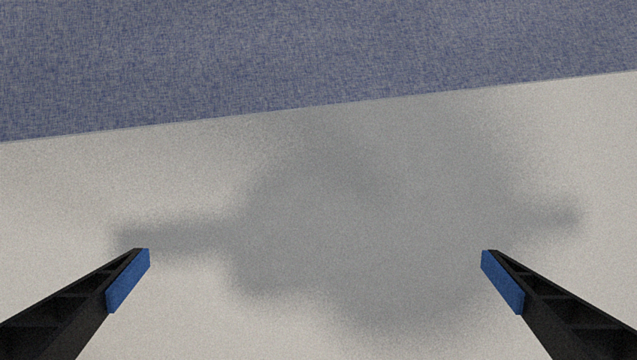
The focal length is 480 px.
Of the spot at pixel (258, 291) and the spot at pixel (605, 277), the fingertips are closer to the spot at pixel (258, 291).
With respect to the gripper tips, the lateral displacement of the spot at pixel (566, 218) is 3.9 inches right.
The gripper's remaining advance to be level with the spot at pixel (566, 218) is 1.5 inches.
